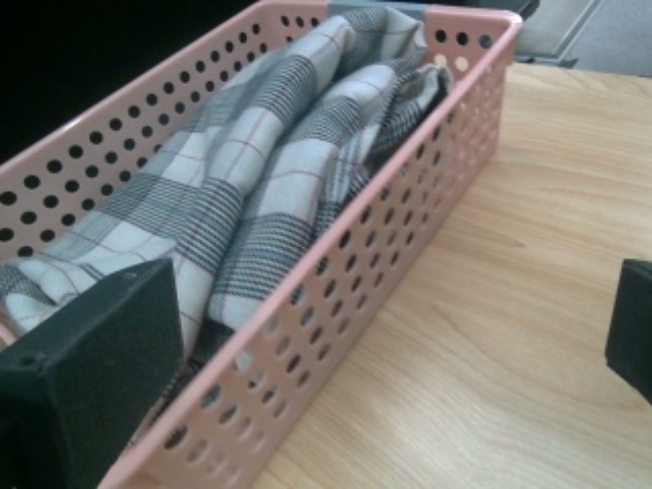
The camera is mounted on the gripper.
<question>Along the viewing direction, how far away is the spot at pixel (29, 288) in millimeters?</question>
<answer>227</answer>
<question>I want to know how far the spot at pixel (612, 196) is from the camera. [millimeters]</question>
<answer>245</answer>
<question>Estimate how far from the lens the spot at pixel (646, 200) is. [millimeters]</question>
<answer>237</answer>
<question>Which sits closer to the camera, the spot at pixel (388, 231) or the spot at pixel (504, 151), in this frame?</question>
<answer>spot at pixel (388, 231)</answer>
